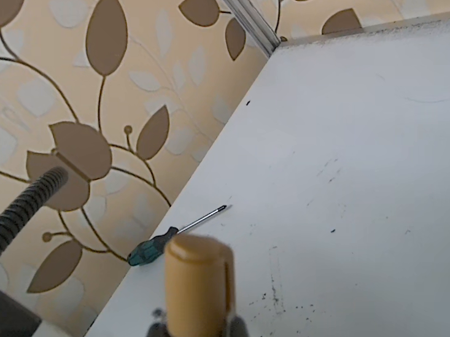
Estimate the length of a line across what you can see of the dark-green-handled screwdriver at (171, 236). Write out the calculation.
True span ≈ 19.5 cm
Edge pixels: (129, 262), (226, 204)
Span in the image = √((226 − 129)² + (262 − 204)²) = 113 px
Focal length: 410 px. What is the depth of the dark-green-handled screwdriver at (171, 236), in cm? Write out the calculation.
Depth = focal length × true span / span in the image = 410 × 19.5 / 113 = 70.8 cm
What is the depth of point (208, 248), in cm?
8.4
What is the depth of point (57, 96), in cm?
74.4
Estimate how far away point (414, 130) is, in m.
0.499
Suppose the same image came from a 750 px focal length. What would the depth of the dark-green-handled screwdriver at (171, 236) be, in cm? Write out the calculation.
Depth = focal length × true span / span in the image = 750 × 19.5 / 113 = 129.4 cm
